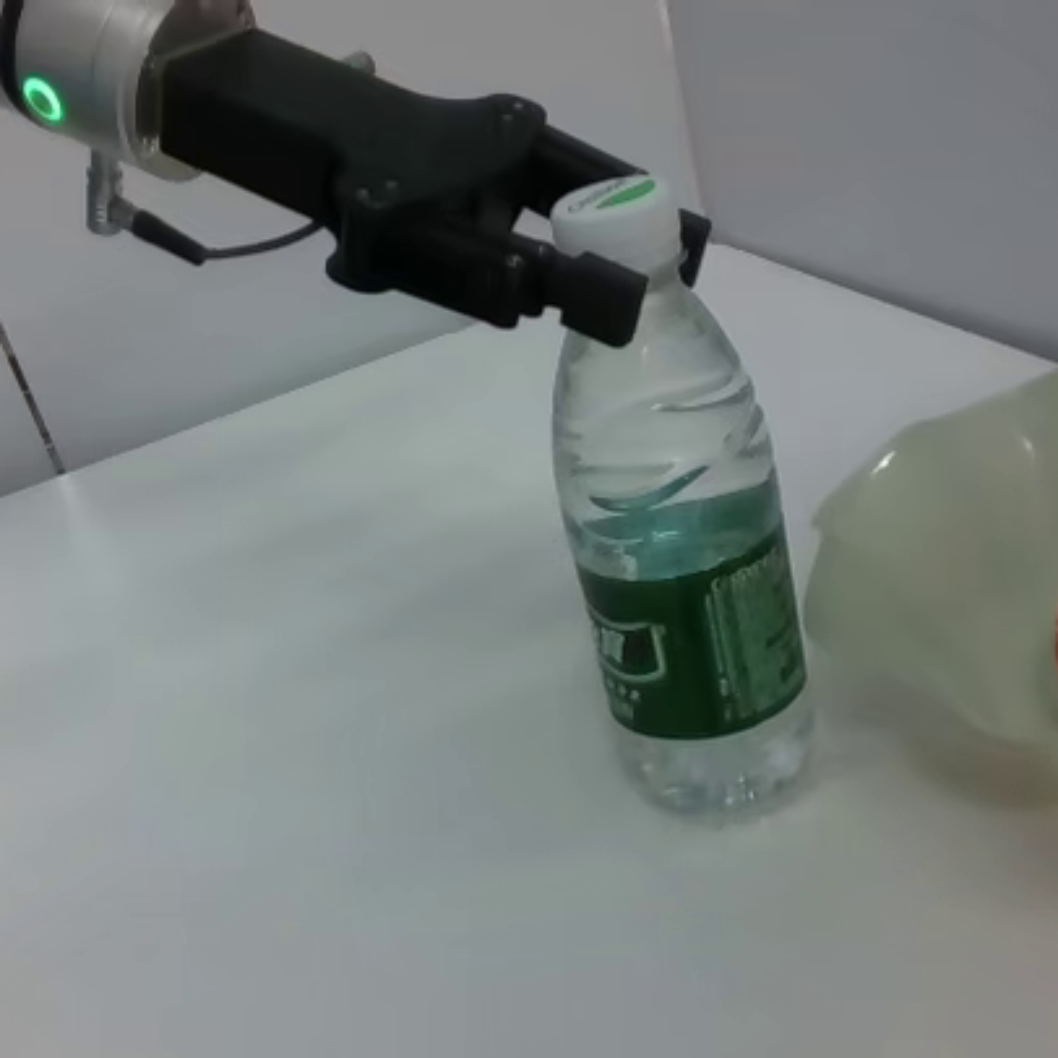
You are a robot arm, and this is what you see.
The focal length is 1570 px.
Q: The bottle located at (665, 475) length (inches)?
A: 7.3 in
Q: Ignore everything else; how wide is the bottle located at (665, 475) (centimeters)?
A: 5.8 cm
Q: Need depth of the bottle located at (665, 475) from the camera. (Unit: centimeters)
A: 41.8 cm
